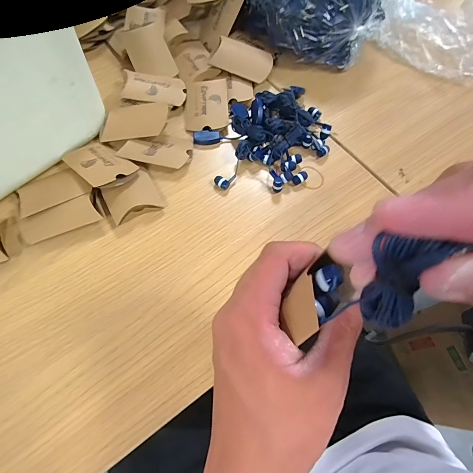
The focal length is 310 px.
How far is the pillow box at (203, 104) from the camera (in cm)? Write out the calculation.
Endpoints: (213, 79), (213, 130)
Actual size: about 6.8 cm
Size in the image = 130 - 79 = 51 px
Depth = focal length * actual size / size in the image = 310 * 6.8 / 51 = 41.3 cm
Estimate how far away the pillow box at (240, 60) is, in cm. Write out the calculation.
Endpoints: (215, 49), (270, 71)
Actual size: about 8.6 cm
Size in the image = sqrt((270 - 215)^2 + (71 - 49)^2) = 59 px
Depth = focal length * actual size / size in the image = 310 * 8.6 / 59 = 45.2 cm
